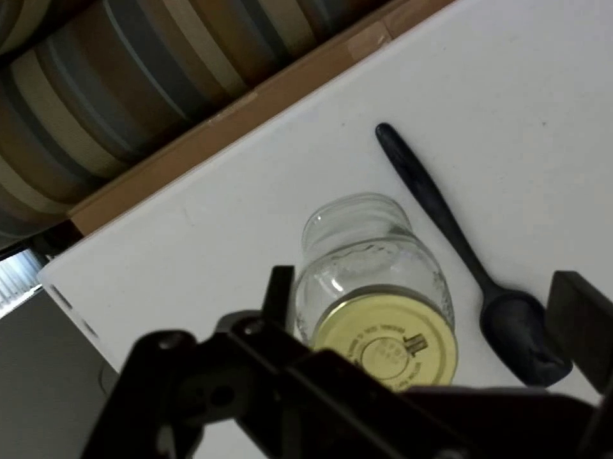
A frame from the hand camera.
Out of point (18,160) and point (580,333), the one further from the camera is point (18,160).
Measured from the camera, point (412,131) sits behind point (419,336) by 145 mm.
The camera sees point (322,306) at a depth of 226 mm.
From where the picture was taken, point (45,155) is about 411 mm away.
As the crow flies, point (580,333) to point (419,336) is 76 mm.
